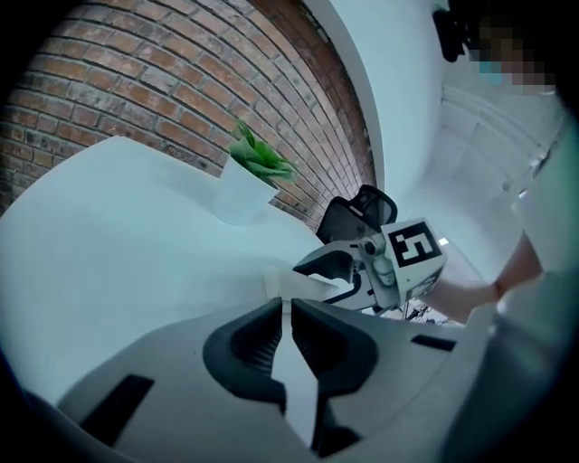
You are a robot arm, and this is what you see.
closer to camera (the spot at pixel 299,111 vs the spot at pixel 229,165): The spot at pixel 229,165
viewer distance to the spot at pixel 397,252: 14.1cm
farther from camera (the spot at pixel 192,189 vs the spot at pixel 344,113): The spot at pixel 344,113
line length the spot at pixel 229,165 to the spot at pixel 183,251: 13.7cm
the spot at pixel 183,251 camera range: 12.7cm
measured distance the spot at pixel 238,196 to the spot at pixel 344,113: 74.9cm
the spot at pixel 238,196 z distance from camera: 20.4cm
